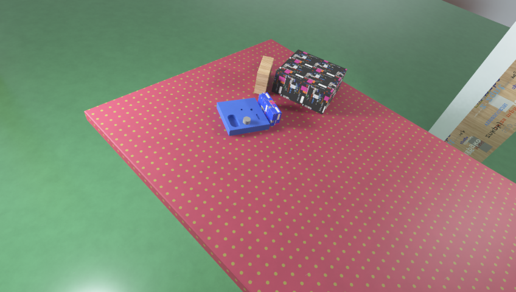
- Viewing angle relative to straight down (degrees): 44 deg
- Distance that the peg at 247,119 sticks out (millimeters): 10mm
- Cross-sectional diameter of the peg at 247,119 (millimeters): 17mm
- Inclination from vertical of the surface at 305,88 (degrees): 0 deg
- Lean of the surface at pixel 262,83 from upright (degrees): 0 deg
